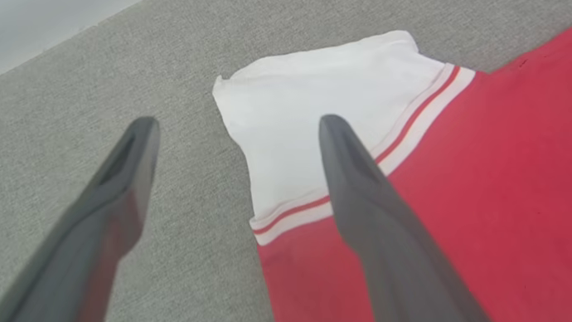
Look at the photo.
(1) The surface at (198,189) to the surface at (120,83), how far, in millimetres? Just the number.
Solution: 105
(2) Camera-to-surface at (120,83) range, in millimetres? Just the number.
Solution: 289
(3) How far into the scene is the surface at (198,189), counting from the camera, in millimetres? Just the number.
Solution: 260
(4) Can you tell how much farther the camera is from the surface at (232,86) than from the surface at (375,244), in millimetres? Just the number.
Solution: 202
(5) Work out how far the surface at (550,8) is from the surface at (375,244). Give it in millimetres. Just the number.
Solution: 302
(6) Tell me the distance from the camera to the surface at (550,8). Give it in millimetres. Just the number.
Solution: 289
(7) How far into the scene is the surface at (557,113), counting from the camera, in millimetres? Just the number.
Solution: 266
